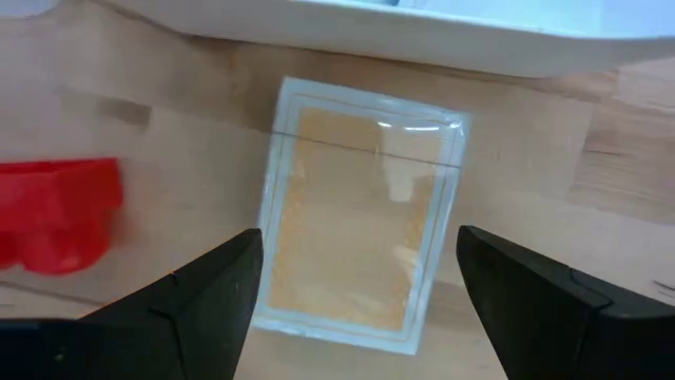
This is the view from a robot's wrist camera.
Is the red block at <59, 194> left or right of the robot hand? Left
